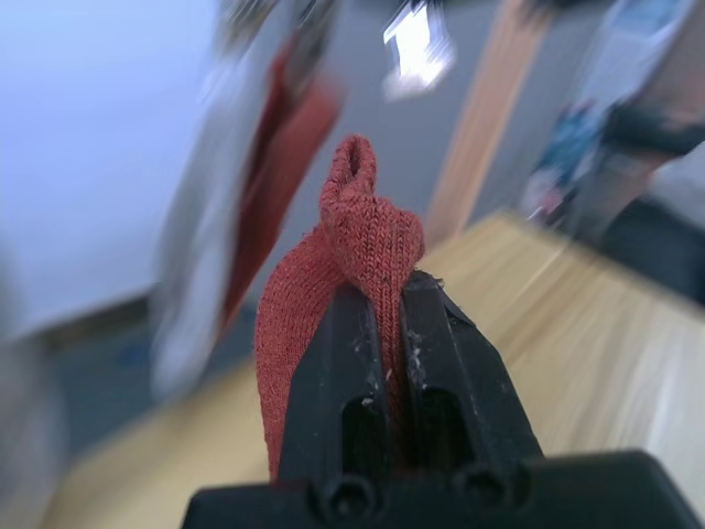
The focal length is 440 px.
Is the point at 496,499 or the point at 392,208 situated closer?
the point at 496,499

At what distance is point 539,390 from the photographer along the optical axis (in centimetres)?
33.5

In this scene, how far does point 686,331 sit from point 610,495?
1.711 ft

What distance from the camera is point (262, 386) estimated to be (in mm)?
111

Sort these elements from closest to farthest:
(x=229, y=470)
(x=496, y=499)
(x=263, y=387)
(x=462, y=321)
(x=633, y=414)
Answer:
(x=496, y=499) → (x=462, y=321) → (x=263, y=387) → (x=229, y=470) → (x=633, y=414)

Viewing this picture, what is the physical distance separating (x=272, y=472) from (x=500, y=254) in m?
0.42

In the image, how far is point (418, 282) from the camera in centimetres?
8.6

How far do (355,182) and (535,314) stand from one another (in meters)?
0.35

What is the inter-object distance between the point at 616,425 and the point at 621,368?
70 millimetres

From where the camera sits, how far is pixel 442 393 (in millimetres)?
63

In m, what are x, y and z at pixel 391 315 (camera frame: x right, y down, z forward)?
(0.007, 0.009, 0.077)

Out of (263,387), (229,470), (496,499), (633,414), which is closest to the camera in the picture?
(496,499)

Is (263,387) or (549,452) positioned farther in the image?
(549,452)

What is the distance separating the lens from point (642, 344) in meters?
0.41

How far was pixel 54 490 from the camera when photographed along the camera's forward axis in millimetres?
201

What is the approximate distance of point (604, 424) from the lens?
324 mm

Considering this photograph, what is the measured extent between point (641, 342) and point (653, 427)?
11.0 centimetres

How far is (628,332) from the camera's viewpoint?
0.43 metres

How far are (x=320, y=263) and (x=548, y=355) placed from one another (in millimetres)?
326

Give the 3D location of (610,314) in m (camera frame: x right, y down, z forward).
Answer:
(0.262, 0.053, 0.443)

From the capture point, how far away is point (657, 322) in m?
0.46

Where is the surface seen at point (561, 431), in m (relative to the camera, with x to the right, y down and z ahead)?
(0.148, 0.120, 0.310)

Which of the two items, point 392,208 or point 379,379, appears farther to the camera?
point 392,208
